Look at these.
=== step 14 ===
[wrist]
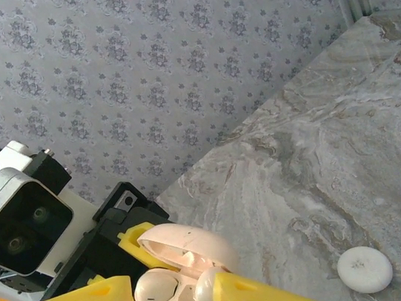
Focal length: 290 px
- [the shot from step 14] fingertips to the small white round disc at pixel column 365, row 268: 293 mm
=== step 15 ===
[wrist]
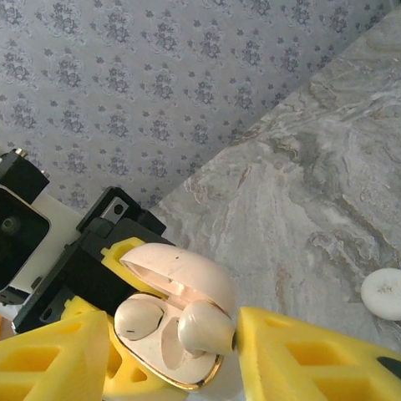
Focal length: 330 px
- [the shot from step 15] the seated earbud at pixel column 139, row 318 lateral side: left
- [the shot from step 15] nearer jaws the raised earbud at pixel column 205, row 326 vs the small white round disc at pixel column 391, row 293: the raised earbud
